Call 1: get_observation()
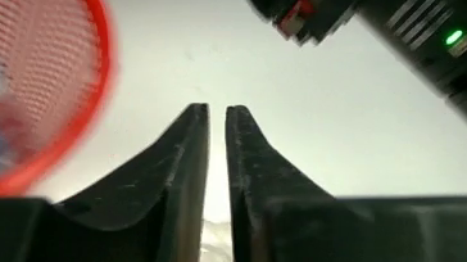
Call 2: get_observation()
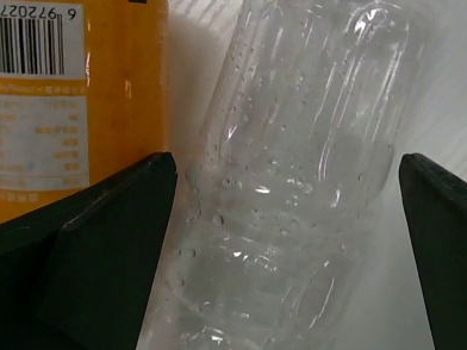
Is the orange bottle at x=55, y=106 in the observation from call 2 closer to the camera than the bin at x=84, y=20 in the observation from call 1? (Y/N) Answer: Y
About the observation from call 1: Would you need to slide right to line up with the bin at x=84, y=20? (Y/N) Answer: N
